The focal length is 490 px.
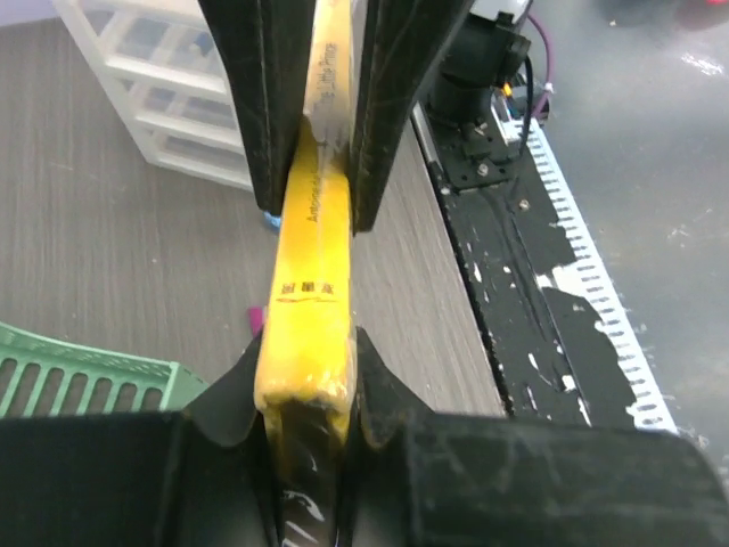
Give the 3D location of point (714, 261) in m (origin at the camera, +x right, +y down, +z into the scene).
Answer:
(0.333, -0.011, 0.501)

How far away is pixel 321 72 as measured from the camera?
5.03 inches

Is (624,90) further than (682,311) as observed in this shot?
Yes

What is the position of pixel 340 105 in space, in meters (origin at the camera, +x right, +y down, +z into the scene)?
(-0.006, -0.041, 0.121)

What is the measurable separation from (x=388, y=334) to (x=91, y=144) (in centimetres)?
39.1

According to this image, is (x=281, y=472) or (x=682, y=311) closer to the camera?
(x=281, y=472)

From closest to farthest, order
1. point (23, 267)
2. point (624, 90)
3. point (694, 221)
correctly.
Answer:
point (23, 267) < point (694, 221) < point (624, 90)

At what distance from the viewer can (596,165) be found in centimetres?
53.8

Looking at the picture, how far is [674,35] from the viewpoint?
2.015ft

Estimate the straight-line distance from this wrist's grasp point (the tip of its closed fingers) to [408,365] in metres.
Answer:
0.311

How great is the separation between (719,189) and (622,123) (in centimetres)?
11.5

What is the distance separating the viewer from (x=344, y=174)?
0.106 meters

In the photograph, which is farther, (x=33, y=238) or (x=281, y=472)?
(x=33, y=238)

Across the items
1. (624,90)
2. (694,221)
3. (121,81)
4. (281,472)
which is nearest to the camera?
(281,472)

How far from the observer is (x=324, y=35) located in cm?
13.9

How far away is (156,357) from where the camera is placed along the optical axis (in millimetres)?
437

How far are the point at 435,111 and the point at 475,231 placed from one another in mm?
141

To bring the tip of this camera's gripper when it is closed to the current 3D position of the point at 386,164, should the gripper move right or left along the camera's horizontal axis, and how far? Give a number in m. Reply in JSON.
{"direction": "right", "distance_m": 0.022}

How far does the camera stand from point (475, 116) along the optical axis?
1.739 ft

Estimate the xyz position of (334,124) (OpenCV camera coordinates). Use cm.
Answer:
(-0.7, -3.5, 11.5)

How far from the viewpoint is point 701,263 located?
499mm

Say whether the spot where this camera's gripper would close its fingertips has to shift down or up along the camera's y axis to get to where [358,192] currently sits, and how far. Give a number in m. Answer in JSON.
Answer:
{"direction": "up", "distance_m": 0.036}

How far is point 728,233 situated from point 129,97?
586 mm

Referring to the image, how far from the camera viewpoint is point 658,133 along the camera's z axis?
1.831 feet

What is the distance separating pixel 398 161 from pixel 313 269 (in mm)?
469

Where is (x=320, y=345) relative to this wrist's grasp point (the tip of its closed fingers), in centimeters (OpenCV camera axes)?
(1.1, -0.8, -7.7)

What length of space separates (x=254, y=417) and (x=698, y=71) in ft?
2.290
